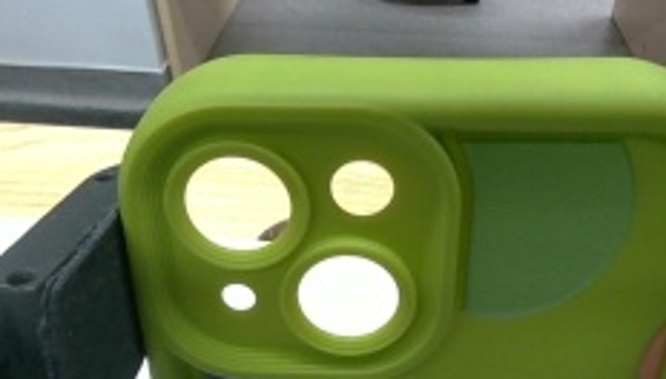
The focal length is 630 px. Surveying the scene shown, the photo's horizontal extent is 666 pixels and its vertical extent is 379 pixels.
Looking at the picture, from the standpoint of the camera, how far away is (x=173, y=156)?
7.4 cm

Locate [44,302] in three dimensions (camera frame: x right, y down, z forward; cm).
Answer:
(-2.9, 1.1, 6.4)

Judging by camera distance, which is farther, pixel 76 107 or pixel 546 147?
pixel 76 107

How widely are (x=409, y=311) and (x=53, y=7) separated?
4.921 feet

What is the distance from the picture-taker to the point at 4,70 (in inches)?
60.35

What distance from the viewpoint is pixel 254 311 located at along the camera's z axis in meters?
0.083

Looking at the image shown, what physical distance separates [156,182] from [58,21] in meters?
1.500

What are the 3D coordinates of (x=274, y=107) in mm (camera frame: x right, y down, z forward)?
(-6, -9, 69)

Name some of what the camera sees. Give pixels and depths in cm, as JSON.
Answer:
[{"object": "lime-green phone case", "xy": [558, 357], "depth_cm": 8.3}]

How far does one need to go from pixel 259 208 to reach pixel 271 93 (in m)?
0.223

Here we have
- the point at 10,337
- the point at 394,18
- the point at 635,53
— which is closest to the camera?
the point at 10,337

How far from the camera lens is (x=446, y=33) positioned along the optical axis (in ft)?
5.652

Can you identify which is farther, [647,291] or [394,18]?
[394,18]

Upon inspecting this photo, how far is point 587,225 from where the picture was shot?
0.246 feet

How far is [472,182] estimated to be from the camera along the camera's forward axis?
7.3cm

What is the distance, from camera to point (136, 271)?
3.21 inches

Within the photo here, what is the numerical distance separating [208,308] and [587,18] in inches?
76.21

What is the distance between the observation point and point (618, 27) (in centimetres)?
174.2
